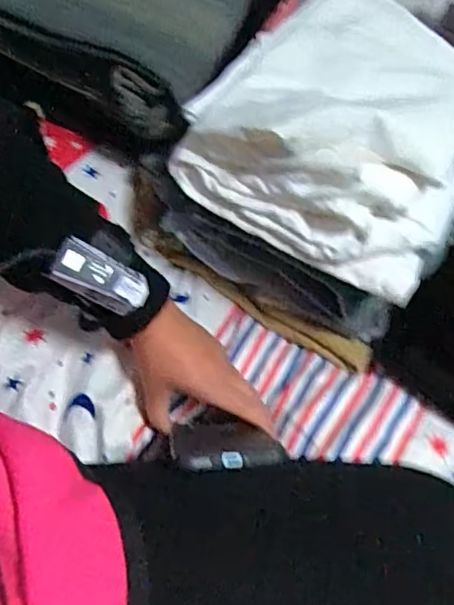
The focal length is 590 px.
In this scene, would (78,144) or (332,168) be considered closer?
(332,168)

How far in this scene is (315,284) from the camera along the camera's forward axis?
0.524m

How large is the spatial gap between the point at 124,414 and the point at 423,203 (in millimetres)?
317

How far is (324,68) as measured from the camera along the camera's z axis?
51.8 cm

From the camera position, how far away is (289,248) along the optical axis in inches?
19.62

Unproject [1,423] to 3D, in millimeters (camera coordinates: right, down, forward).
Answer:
(-162, 86, 433)

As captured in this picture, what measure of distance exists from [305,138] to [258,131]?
37mm

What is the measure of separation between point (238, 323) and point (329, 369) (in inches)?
3.97

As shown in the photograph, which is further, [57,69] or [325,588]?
[57,69]

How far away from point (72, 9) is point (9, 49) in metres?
0.074

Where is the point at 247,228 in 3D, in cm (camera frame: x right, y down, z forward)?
(1.8, -6.5, 50.5)

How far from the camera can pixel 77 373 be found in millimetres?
559

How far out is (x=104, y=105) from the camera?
56.8 centimetres

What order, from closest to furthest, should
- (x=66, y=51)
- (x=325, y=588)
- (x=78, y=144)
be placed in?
(x=325, y=588) < (x=66, y=51) < (x=78, y=144)

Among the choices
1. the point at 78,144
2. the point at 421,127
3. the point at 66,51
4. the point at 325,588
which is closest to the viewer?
the point at 325,588

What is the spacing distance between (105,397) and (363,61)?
1.259 ft

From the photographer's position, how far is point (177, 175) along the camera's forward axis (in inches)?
19.99

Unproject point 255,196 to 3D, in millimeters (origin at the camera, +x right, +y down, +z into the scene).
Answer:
(24, -91, 493)

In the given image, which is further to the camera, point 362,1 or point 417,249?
point 362,1

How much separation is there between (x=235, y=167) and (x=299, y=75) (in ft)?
0.377

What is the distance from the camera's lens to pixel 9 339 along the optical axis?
539 mm

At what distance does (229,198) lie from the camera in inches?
19.73

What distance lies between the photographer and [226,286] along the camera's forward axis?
0.627 m
